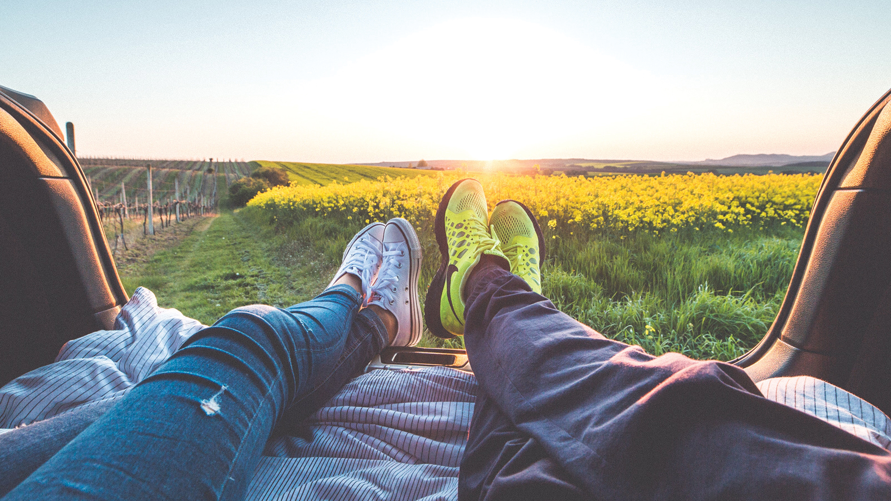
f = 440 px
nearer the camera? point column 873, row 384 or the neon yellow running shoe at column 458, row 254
Point column 873, row 384
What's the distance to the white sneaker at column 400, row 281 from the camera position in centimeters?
77.6 cm
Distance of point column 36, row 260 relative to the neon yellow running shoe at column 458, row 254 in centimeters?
54.7 cm
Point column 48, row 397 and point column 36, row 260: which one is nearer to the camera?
Point column 48, row 397
